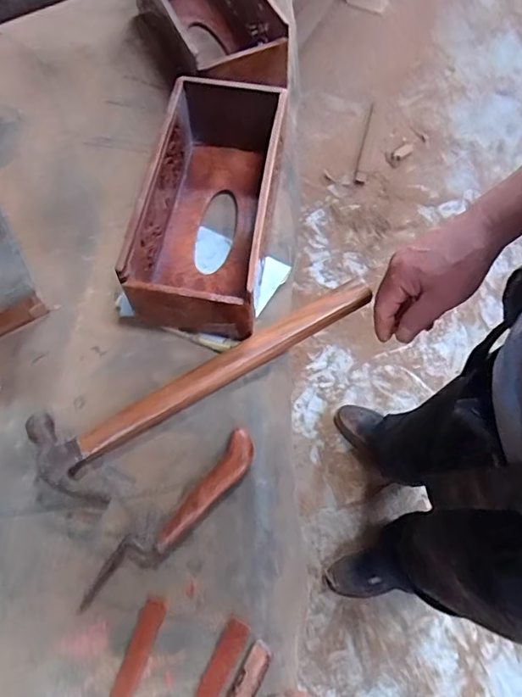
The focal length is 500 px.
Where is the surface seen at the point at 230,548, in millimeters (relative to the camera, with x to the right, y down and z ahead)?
(-26, 175, 436)

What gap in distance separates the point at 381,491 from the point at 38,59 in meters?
1.104

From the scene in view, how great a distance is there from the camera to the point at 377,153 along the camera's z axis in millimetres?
1671

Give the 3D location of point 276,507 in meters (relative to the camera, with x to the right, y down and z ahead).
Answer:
(0.014, 0.146, 0.458)

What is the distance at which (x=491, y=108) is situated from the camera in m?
1.751

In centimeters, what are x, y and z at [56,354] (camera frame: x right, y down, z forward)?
(-21.5, 0.7, 52.3)

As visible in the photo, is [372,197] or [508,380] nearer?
[508,380]

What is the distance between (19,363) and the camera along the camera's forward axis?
518 mm

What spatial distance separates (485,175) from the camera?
165.6 centimetres

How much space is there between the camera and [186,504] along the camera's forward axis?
444 mm

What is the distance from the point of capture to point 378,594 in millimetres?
1131

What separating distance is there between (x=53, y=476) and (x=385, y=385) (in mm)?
1037

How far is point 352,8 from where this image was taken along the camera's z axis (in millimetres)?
1875

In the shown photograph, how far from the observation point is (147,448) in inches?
18.72

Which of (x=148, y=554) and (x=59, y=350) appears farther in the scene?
(x=59, y=350)

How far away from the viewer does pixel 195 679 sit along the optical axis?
0.399m

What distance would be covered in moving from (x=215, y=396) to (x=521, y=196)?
1.051 feet

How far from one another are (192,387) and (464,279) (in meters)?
0.263

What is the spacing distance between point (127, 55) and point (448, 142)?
1.329m

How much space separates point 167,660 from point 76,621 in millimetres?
83

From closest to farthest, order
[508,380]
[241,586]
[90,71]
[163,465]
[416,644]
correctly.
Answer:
[508,380] → [241,586] → [163,465] → [90,71] → [416,644]

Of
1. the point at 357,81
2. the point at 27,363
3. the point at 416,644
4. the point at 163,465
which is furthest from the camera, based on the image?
the point at 357,81

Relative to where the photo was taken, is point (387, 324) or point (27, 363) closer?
point (387, 324)
